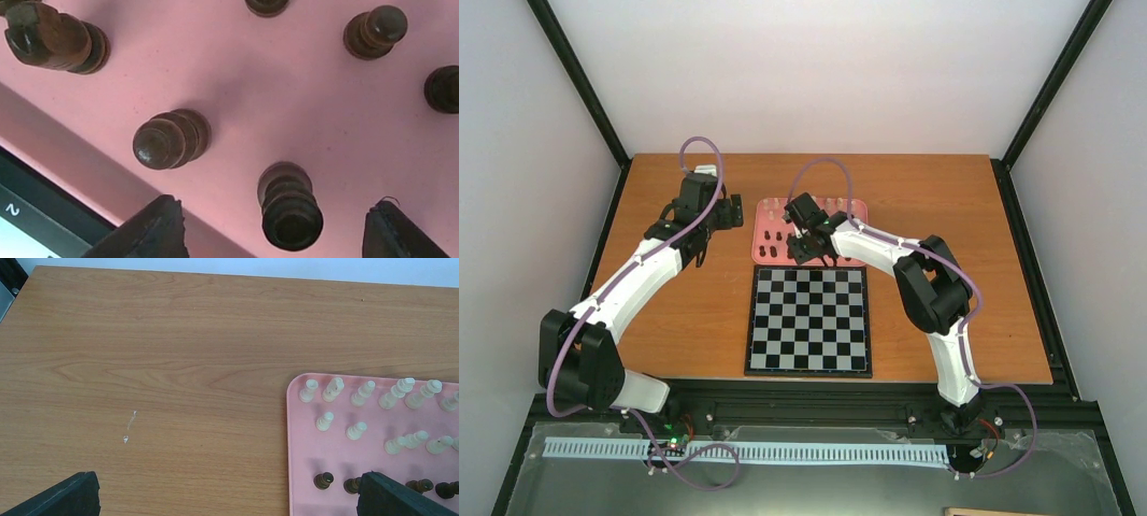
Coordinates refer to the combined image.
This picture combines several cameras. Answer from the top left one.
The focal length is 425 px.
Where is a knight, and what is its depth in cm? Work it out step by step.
Position in the image: (53, 38)
Endpoints: (49, 69), (61, 13)
Span in pixels = sqrt((61 - 49)^2 + (69 - 13)^2) = 57 px
Actual span ≈ 1.5 cm
Depth = focal length * actual span / span in pixels = 425 * 1.5 / 57 = 11.2 cm
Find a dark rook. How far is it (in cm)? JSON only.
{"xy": [289, 206], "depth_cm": 9.2}
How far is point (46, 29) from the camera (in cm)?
10.7
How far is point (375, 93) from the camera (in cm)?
14.0
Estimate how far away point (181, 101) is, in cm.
13.8
